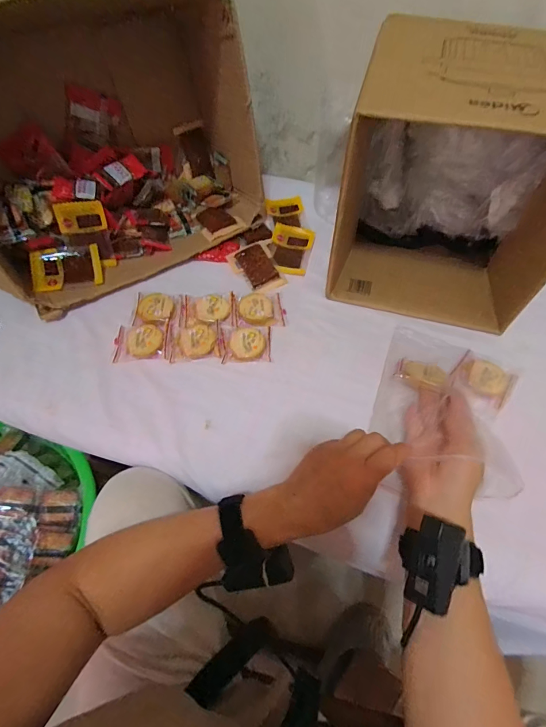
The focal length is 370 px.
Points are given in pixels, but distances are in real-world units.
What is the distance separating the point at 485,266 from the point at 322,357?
314 mm

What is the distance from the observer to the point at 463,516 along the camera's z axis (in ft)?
1.137

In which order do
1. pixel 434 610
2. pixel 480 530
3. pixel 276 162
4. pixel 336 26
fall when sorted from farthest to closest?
pixel 276 162
pixel 336 26
pixel 480 530
pixel 434 610

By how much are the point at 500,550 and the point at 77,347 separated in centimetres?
57.2

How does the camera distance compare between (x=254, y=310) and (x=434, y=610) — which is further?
(x=254, y=310)

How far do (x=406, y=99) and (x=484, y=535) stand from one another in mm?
453

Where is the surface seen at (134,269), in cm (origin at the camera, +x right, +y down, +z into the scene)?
(-21.8, -14.8, 57.6)

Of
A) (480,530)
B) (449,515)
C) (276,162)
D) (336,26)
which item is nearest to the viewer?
(449,515)

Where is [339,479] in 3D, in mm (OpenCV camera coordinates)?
(62, 109, 345)

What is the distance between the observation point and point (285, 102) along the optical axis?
0.639 meters

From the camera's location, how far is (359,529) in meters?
0.410

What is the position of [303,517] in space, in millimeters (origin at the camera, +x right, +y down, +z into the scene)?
(29, 144, 343)

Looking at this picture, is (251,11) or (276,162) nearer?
(251,11)

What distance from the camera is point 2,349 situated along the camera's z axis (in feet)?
1.675

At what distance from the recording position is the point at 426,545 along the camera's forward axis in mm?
294

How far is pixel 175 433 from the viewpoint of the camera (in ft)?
1.493

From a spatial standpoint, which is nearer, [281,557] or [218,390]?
[281,557]

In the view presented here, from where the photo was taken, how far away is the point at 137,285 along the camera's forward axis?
0.564 metres

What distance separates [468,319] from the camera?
535 millimetres

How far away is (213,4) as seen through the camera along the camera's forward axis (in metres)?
0.451

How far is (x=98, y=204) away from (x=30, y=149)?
4.43 inches

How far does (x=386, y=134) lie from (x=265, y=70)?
25.5 centimetres

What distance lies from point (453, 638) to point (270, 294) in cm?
44.4
